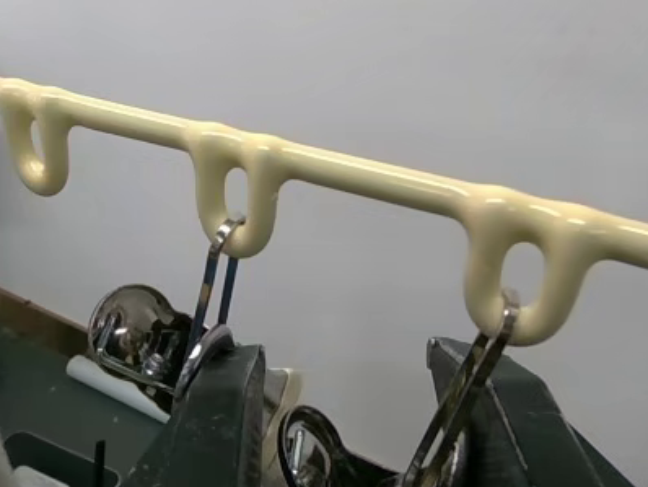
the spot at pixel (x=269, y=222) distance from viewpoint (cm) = 10.2
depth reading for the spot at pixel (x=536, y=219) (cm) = 7.6
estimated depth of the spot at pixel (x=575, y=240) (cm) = 7.5
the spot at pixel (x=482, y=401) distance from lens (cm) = 7.8
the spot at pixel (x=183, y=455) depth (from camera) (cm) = 6.8
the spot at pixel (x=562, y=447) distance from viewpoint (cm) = 6.9
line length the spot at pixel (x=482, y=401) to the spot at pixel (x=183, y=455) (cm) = 3.7
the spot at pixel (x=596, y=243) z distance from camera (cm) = 7.5
